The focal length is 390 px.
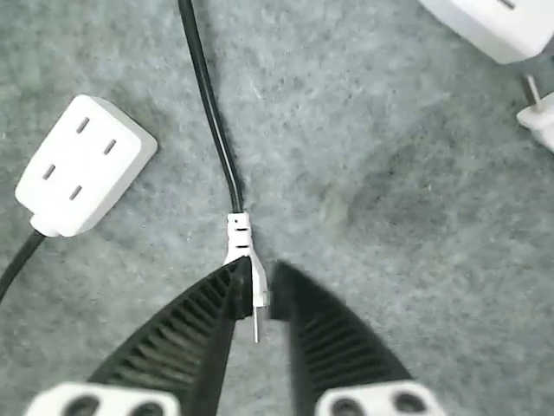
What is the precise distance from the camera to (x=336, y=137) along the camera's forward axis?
0.156 meters

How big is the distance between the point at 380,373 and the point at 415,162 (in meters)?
0.097

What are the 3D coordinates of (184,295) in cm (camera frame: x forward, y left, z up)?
(10.6, 2.7, -2.4)

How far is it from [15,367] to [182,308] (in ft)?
0.456

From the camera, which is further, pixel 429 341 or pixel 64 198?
pixel 429 341

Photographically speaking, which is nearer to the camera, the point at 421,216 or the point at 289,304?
the point at 289,304

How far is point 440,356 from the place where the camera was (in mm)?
176

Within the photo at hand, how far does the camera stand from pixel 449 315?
171 millimetres

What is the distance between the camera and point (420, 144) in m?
0.156

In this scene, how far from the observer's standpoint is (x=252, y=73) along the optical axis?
153 millimetres

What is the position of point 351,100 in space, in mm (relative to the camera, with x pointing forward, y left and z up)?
(154, -26, 42)

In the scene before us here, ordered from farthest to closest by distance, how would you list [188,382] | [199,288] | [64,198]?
[64,198] → [199,288] → [188,382]

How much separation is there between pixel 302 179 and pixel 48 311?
0.129 meters

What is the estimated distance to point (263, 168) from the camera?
0.160 meters

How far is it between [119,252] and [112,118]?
6.0cm

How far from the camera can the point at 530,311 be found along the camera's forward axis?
0.170 m

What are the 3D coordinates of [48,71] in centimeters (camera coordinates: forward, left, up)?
(15.6, 9.5, 5.5)

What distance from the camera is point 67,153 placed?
14.2 cm

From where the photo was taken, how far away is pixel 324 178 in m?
0.160

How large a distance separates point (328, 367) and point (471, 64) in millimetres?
128

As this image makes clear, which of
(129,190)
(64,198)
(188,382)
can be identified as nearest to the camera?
(188,382)

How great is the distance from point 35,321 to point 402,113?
7.26 inches

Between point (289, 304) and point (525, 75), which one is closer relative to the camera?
point (289, 304)
